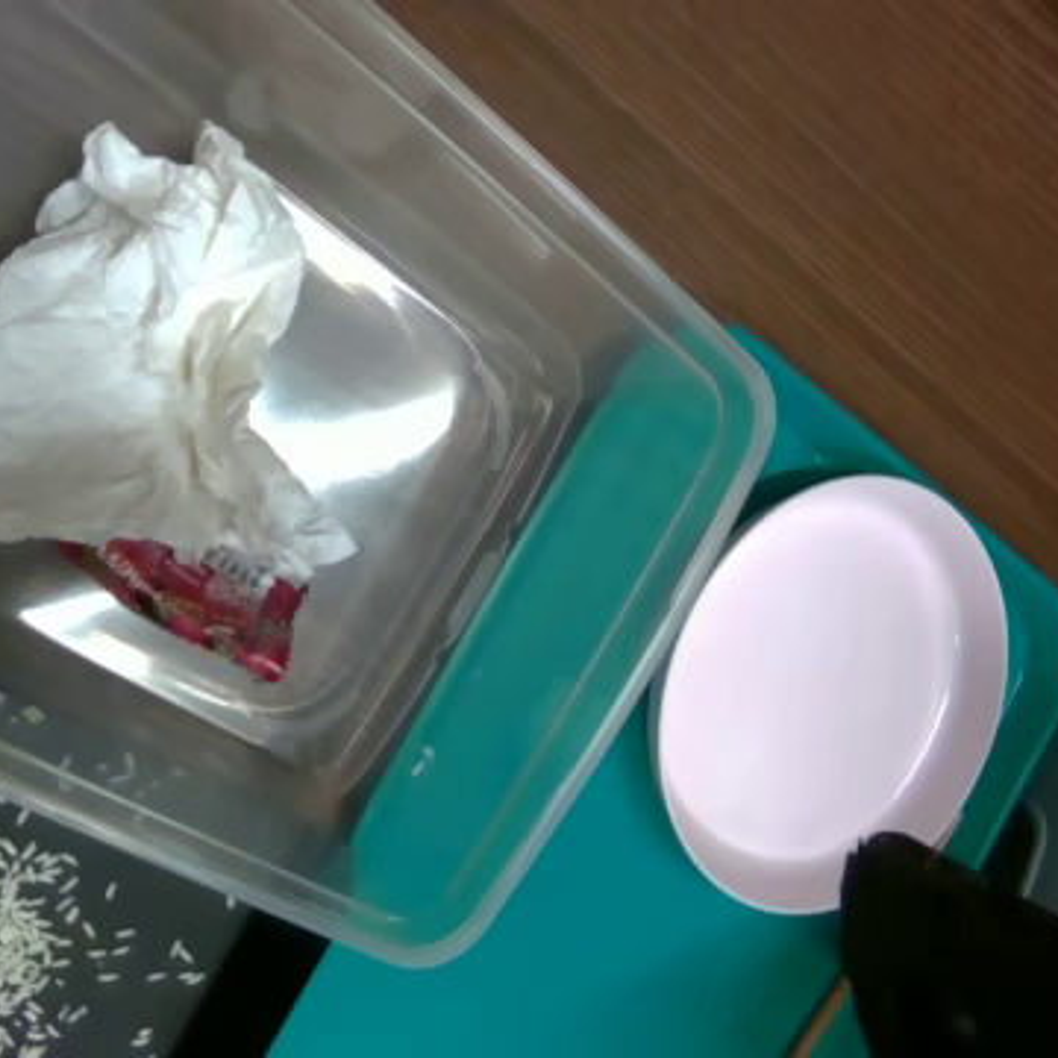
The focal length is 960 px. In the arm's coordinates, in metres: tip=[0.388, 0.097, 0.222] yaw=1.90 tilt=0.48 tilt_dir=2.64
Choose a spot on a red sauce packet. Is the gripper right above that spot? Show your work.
Red sauce packet: pixel (216, 601)
Where the gripper would land: (156, 565)
Offset right in the image ≈ 0.017 m
Offset up in the image ≈ -0.011 m
Image right, in the arm's axes = (cos(yaw), sin(yaw)) = (cos(1.90), sin(1.90)) = (-0.323, 0.946)
Image up, in the arm's axes = (-sin(yaw), cos(yaw)) = (-0.946, -0.323)
Move = offset right × image right + offset up × image up = 0.017 × (-0.323, 0.946) + (-0.011) × (-0.946, -0.323) = (0.005, 0.020) m
Goal = tip + move = (0.388, 0.097) + (0.005, 0.020) = (0.393, 0.117) m
Length of the move = √(0.005² + 0.020²) = 0.021 m
Lined up (within 0.02 m)? 0.021 ≥ 0.02, so no
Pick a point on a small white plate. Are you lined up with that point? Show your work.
Small white plate: pixel (830, 695)
Where the gripper would land: (156, 565)
Offset right in the image ≈ 0.292 m
Offset up in the image ≈ -0.080 m
Image right, in the arm's axes = (cos(yaw), sin(yaw)) = (cos(1.90), sin(1.90)) = (-0.323, 0.946)
Image up, in the arm's axes = (-sin(yaw), cos(yaw)) = (-0.946, -0.323)
Move = offset right × image right + offset up × image up = 0.292 × (-0.323, 0.946) + (-0.080) × (-0.946, -0.323) = (-0.019, 0.302) m
Goal = tip + move = (0.388, 0.097) + (-0.019, 0.302) = (0.369, 0.399) m
Length of the move = √((-0.019)² + 0.302²) = 0.303 m
Lined up (within 0.02 m)? 0.303 ≥ 0.02, so no
